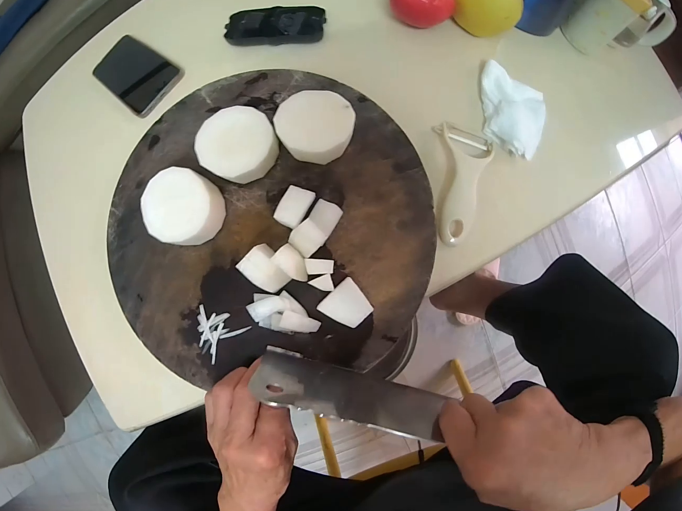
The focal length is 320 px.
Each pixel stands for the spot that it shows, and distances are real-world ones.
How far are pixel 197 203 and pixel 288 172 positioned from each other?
0.263ft

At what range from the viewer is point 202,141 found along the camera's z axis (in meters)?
0.228

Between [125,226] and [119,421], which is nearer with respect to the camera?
[125,226]

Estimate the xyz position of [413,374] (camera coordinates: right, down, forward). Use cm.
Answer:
(18.6, 29.1, 75.1)

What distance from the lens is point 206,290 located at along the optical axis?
0.263 meters

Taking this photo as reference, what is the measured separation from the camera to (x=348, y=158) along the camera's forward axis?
0.265 meters

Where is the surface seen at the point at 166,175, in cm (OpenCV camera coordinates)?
(-13.8, -6.8, 22.9)

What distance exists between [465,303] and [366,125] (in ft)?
1.244

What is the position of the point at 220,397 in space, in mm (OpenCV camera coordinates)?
(-89, 105, 211)

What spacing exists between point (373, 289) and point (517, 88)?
11.32 inches

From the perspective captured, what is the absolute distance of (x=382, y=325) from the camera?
0.258m

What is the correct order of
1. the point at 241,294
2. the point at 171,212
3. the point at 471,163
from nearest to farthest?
the point at 171,212
the point at 241,294
the point at 471,163

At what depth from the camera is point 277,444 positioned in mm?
199

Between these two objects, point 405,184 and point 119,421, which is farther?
point 119,421

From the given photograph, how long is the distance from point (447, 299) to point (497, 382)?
405mm

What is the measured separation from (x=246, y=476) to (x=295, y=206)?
0.216m

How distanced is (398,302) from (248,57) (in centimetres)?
31.5

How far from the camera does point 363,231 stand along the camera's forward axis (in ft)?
0.863

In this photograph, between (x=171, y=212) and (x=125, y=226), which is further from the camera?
(x=125, y=226)

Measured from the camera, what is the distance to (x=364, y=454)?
2.497 ft

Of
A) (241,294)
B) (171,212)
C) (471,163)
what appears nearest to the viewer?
(171,212)

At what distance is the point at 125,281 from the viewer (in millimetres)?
265

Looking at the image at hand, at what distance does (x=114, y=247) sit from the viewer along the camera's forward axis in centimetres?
26.5
